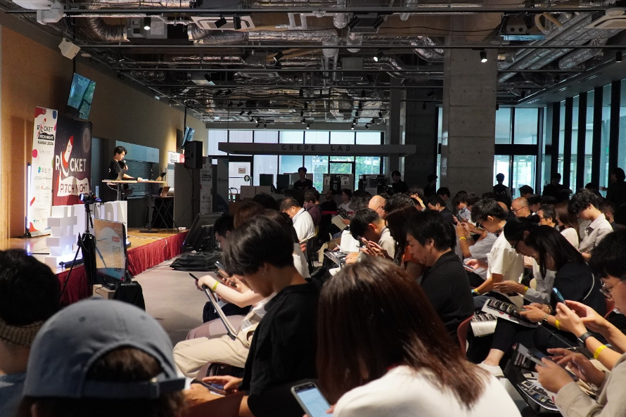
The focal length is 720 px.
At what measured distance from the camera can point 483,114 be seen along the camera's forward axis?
13.5 metres

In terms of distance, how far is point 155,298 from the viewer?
8.25 meters

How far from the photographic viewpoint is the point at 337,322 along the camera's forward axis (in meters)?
1.45

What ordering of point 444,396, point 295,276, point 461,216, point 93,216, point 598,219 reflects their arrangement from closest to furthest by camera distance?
1. point 444,396
2. point 295,276
3. point 598,219
4. point 93,216
5. point 461,216

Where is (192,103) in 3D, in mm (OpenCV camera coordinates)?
(-3898, -3383, 23013)

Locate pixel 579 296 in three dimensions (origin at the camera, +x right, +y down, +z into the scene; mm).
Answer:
(1469, 489, 4094)

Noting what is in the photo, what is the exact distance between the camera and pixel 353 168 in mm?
26003

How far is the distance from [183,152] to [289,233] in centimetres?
1148

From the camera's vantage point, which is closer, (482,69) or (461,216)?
(461,216)

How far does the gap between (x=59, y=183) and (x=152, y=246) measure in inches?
82.7

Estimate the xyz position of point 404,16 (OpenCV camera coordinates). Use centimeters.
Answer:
(149, -314, 1198)

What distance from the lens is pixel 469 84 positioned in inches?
526

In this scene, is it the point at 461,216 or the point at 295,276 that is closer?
the point at 295,276

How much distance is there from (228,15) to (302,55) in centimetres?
497

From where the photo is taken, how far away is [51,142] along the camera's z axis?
38.5 ft

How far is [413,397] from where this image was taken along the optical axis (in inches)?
50.1

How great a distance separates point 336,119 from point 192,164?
1483 centimetres

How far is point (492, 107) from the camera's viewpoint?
13473 mm

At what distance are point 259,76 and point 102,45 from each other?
574 cm

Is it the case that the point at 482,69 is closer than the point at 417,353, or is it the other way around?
the point at 417,353

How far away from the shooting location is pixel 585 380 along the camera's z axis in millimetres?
2317

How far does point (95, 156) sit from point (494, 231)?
11.1 metres

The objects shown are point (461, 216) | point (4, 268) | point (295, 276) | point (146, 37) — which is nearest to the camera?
point (4, 268)
